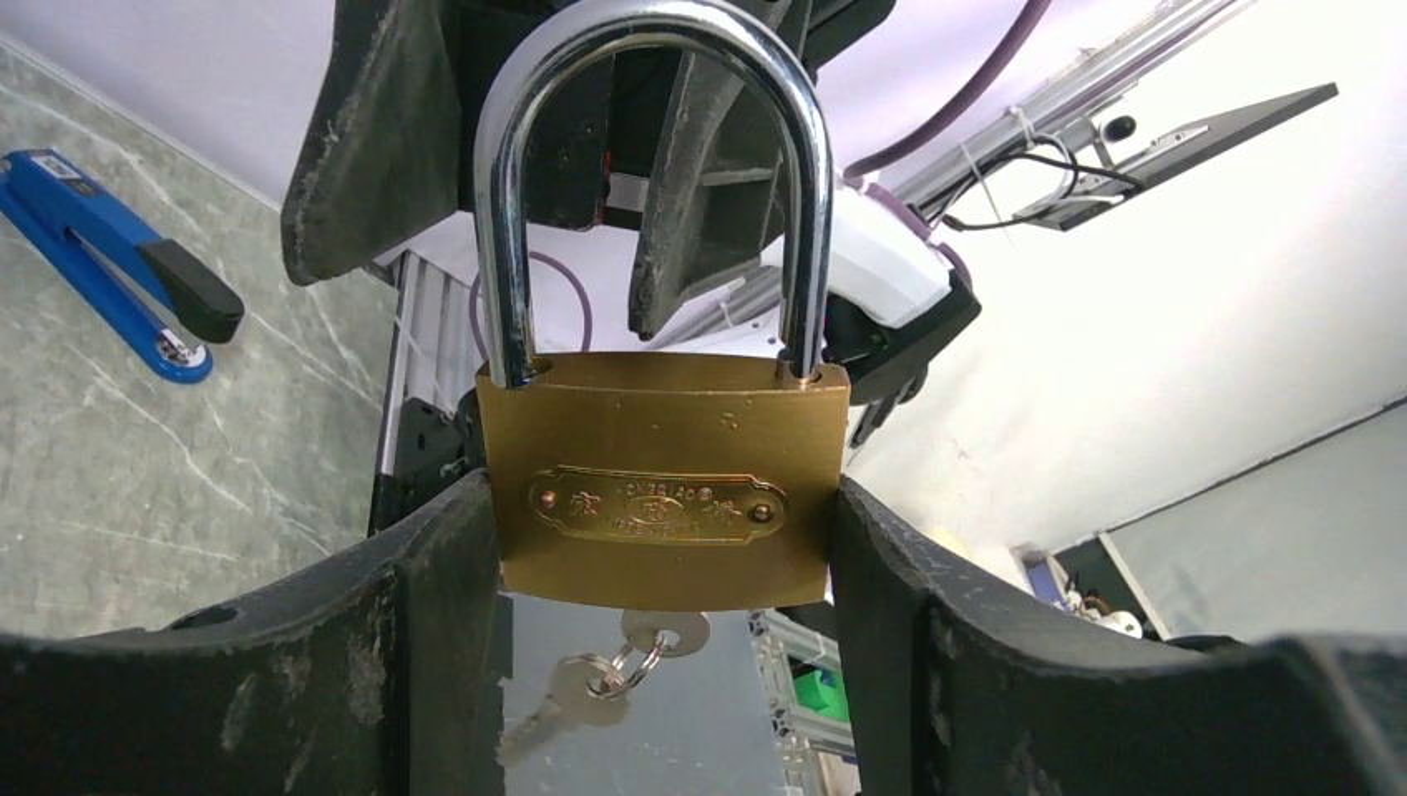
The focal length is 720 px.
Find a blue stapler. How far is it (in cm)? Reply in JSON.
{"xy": [70, 216], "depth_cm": 40.9}
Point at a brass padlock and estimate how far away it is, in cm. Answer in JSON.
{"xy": [666, 451], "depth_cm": 12.4}
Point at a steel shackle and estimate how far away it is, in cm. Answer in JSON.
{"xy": [745, 45], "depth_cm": 10.0}
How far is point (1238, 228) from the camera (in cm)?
118.2
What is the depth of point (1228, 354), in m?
1.548
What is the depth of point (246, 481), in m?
0.444
